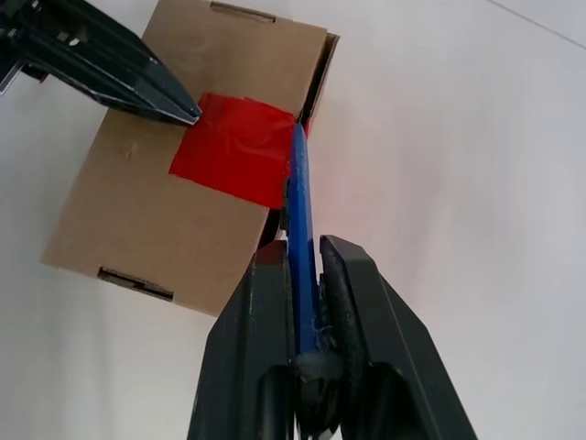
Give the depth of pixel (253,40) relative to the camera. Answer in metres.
Looks like 0.165m.
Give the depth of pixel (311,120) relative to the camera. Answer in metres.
Looks like 0.167m.
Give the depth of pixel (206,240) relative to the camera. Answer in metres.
Looks like 0.139m.
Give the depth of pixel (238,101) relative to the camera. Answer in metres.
Looks like 0.156m.
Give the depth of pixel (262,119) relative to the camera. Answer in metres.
Looks like 0.153m.
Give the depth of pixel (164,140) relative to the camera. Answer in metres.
Looks like 0.151m.
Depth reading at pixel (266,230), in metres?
Looks like 0.145m.
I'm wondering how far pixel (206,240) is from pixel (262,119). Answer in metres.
Estimated: 0.056m.
